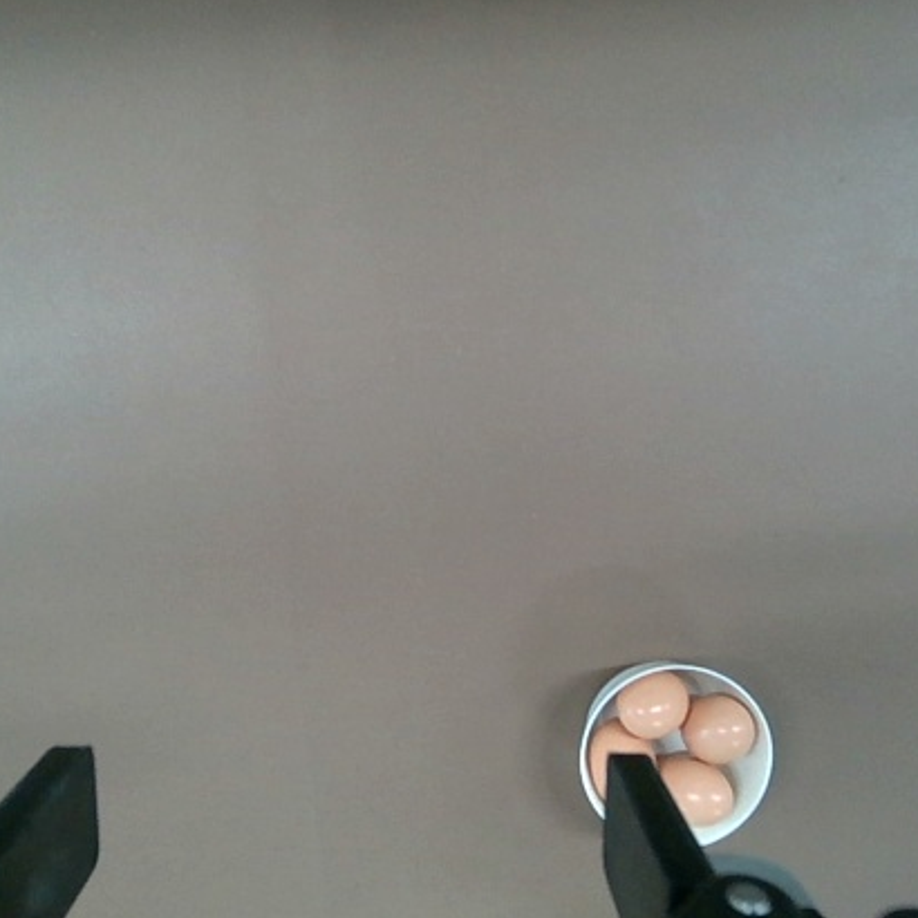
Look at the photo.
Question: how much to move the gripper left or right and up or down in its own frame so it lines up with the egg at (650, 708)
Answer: 6.1 inches right, 5.2 inches down.

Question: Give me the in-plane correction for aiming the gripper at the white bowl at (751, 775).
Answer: 8.6 inches right, 6.9 inches down.

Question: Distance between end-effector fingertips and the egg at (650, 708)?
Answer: 15.6 inches.

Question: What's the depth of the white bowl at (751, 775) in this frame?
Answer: 20.7 inches.

